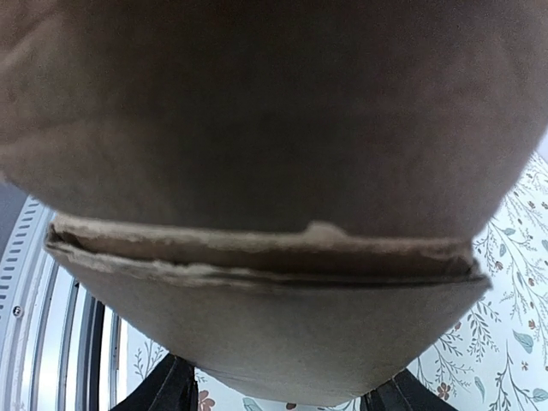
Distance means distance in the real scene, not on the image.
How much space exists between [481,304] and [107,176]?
0.31 metres

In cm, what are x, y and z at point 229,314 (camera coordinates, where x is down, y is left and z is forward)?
(2.0, 0.8, 4.9)

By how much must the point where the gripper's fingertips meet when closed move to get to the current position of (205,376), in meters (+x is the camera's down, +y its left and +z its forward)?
(0.071, 0.051, 0.087)

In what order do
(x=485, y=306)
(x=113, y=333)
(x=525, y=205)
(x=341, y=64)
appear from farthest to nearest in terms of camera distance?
(x=525, y=205) → (x=485, y=306) → (x=113, y=333) → (x=341, y=64)

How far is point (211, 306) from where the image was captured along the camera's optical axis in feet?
0.15

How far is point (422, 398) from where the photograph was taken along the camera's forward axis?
5.4 cm

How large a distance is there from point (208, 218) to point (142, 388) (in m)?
0.06

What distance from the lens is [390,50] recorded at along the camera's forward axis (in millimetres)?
30

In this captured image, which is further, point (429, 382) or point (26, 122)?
point (429, 382)

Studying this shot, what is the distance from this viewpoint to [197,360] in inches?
3.03

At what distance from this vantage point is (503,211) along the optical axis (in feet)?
1.01

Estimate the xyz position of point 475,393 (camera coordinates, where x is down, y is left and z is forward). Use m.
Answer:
(0.157, -0.166, 0.166)

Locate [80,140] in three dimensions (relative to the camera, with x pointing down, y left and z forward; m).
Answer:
(-0.009, 0.029, 0.036)

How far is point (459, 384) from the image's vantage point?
0.17m

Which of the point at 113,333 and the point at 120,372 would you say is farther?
the point at 113,333

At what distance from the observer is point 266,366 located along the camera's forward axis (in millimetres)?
70

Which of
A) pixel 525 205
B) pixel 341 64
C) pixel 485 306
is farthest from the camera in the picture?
pixel 525 205

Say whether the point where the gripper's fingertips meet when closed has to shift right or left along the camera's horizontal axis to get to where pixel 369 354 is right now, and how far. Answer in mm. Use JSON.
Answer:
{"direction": "right", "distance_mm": 19}

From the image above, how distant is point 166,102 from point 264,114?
0.01 m

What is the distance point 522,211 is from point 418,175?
0.43 meters

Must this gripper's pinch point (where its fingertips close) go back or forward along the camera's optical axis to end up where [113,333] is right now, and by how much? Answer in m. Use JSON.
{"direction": "forward", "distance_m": 0.102}

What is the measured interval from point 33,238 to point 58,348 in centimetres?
13.3

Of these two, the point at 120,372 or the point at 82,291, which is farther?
the point at 82,291

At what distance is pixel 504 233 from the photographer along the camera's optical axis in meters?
0.28

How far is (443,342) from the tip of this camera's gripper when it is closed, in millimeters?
189

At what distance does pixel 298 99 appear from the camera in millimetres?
33

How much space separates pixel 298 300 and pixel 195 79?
0.113 ft
